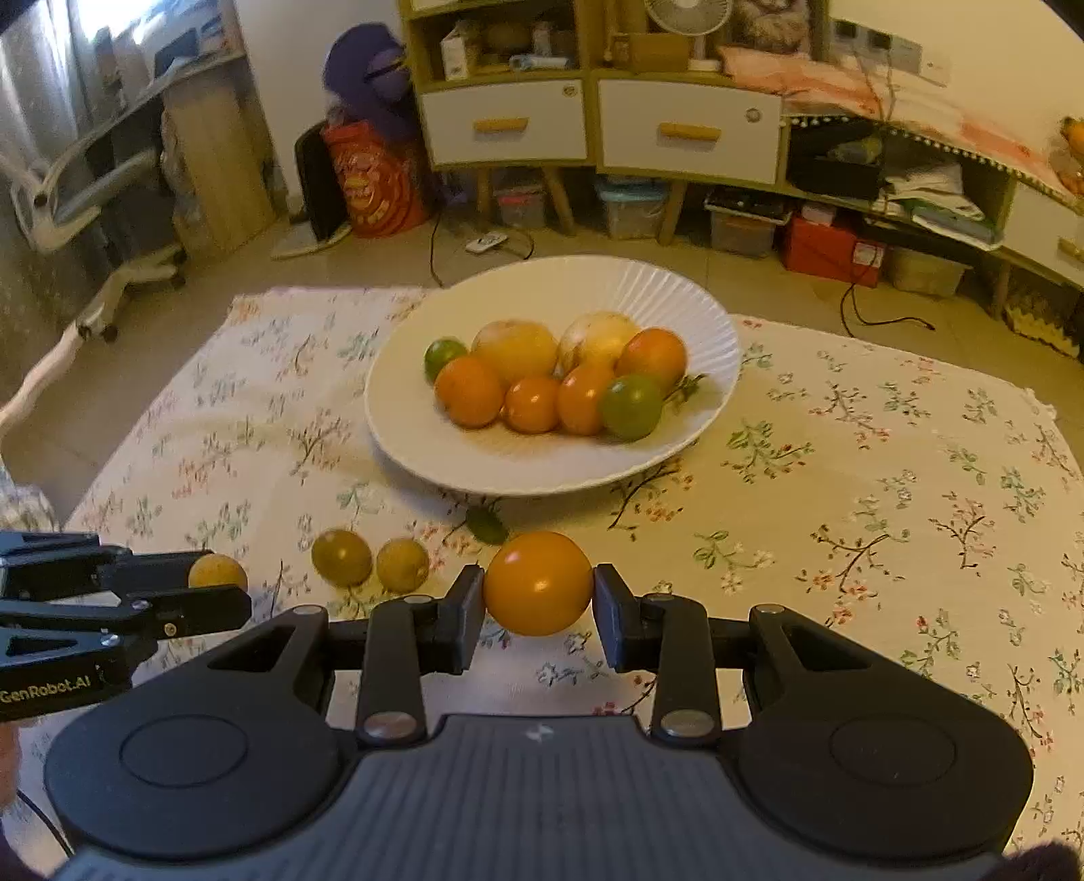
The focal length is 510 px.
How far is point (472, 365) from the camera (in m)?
0.257
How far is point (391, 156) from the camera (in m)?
1.083
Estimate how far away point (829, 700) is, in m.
0.053
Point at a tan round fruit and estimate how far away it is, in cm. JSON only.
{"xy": [216, 570], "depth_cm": 16.5}
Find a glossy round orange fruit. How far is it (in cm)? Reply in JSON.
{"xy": [581, 393], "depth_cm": 24.7}
